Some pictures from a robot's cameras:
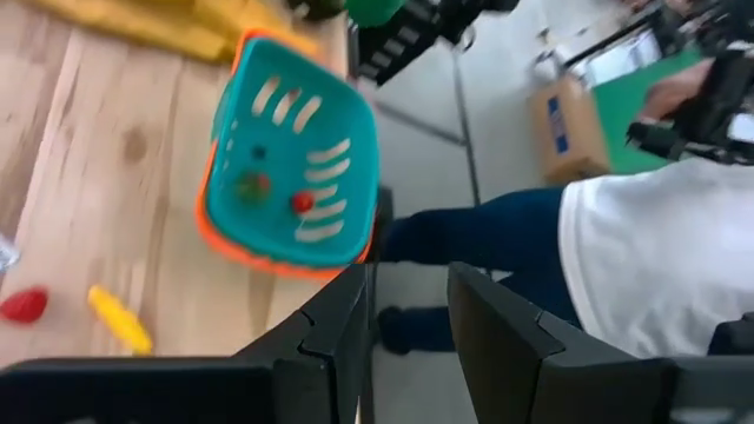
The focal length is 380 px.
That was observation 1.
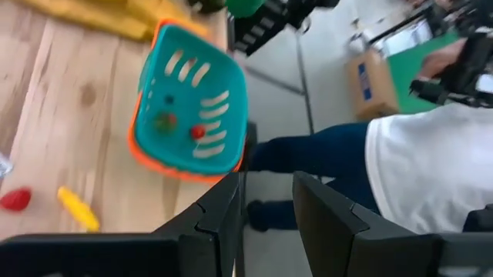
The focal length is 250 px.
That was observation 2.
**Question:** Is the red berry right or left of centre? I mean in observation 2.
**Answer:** Left

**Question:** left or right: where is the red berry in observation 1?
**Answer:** Left

